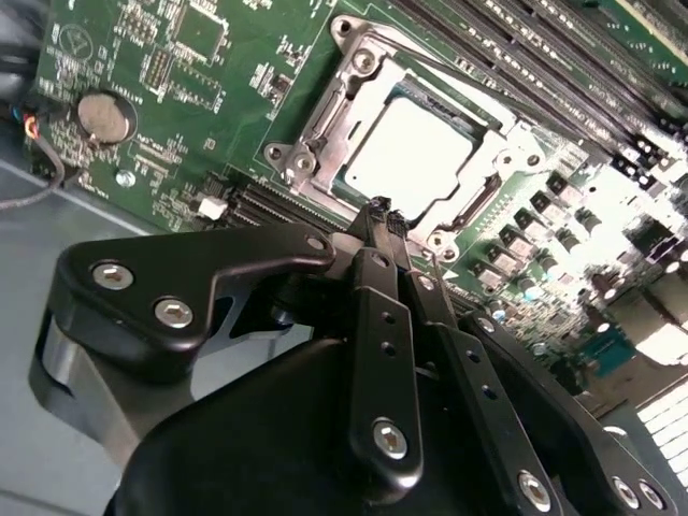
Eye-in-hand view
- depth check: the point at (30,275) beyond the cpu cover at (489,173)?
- No.
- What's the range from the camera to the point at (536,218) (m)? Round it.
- 0.19m.
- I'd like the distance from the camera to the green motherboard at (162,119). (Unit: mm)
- 176mm.
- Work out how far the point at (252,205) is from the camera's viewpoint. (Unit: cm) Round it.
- 19cm.
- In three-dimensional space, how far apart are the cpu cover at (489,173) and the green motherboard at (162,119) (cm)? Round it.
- 14cm.
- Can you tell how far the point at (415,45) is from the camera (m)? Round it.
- 0.16m.
